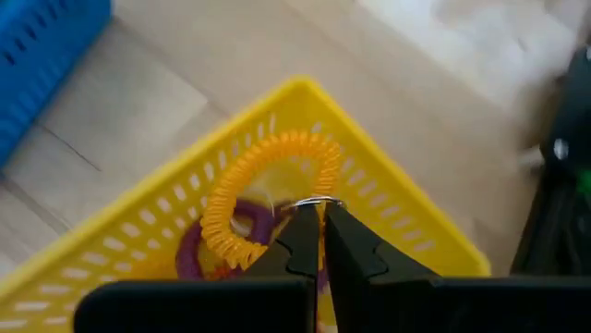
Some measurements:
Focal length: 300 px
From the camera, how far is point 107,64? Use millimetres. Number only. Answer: 169
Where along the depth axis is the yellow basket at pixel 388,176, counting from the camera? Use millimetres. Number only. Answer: 123
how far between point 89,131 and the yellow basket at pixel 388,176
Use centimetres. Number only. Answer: 15.1
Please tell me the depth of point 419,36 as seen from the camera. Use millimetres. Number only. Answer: 233
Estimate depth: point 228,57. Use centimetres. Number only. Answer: 18.8
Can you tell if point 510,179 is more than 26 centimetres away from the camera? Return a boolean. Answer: False
